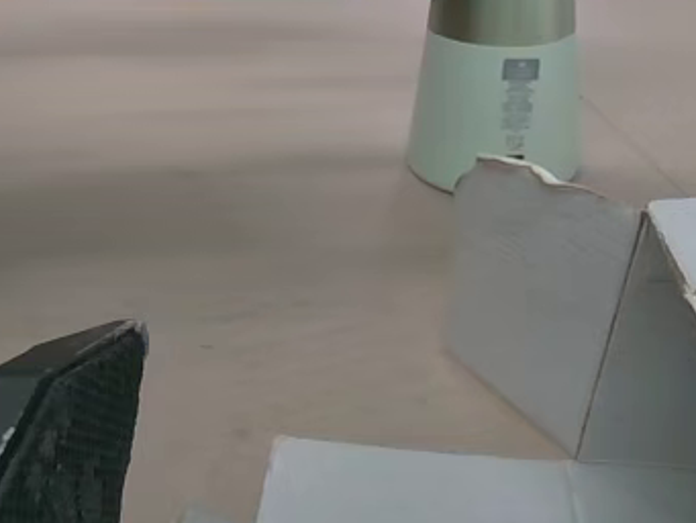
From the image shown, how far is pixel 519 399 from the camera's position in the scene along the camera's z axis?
0.241m

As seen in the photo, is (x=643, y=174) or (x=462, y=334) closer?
(x=462, y=334)

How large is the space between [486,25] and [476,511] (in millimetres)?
204

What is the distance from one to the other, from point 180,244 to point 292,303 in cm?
5.8

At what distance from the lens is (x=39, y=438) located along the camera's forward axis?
6.9 cm

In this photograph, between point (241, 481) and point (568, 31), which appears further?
point (568, 31)

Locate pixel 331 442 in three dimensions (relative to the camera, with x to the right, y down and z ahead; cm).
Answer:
(-0.5, 5.2, 22.8)

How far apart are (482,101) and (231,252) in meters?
0.124

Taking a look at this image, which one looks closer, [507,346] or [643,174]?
[507,346]

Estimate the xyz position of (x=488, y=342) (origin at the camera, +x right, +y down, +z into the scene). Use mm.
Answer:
(43, 25, 246)

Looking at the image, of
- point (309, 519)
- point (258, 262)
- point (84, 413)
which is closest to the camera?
point (84, 413)

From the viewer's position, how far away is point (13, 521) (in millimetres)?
63

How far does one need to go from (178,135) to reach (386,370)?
196mm

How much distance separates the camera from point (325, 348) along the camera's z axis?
0.864ft

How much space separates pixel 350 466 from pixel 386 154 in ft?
0.661

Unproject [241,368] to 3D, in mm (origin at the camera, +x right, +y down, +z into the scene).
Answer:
(-34, 34, 253)

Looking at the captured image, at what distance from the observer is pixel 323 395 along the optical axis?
0.802 feet

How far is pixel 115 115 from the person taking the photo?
1.358 ft

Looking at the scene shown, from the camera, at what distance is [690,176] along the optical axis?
0.383 meters

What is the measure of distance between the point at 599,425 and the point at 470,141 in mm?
161

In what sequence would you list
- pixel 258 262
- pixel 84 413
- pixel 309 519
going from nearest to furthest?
pixel 84 413 < pixel 309 519 < pixel 258 262

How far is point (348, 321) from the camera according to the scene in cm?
27.6

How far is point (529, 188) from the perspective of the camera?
208 millimetres
